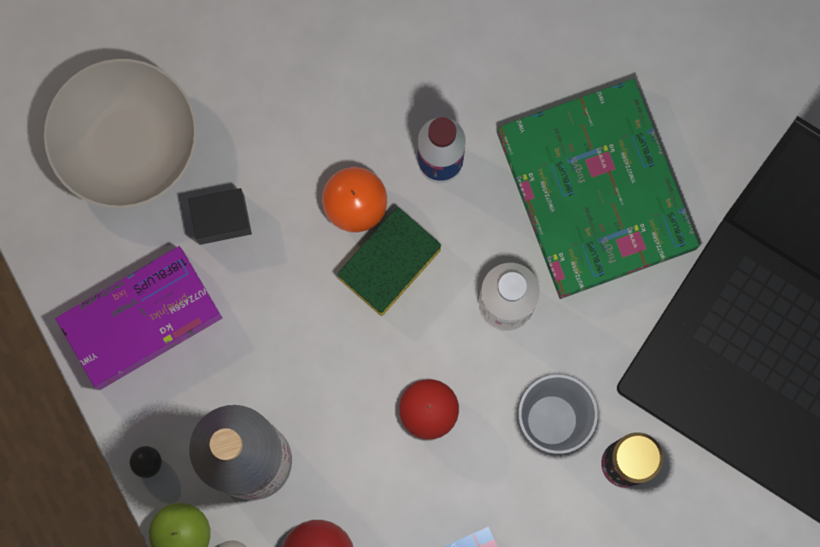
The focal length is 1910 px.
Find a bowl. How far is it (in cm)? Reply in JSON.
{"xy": [120, 133], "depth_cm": 218.5}
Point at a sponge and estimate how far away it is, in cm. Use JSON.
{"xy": [389, 261], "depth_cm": 213.1}
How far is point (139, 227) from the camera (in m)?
2.17
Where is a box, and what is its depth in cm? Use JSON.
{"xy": [138, 318], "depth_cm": 211.6}
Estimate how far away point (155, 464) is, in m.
2.10
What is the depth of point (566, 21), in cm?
220.7
